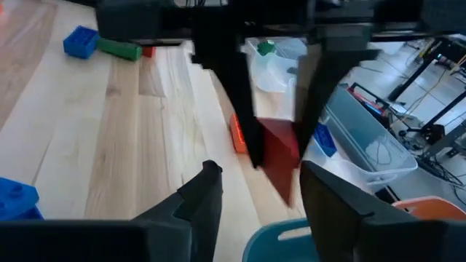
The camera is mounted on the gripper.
Suppose the photo fades out column by column, beginning on the left. Is the small blue block located at x=80, y=43 gone before the middle of the picture?
Answer:
yes
Seen from the camera, to align the gripper with the larger blue block located at x=18, y=193, should I move the larger blue block located at x=18, y=193 left or right?
Answer:
right
Would shifting the gripper slightly leftward, as seen by the camera, bring it nearer to the larger blue block located at x=18, y=193?
Answer:
yes
What sign is the red block located at x=146, y=54's horizontal offset from centre if leftward counts as positive, negative or positive?
Answer:
positive
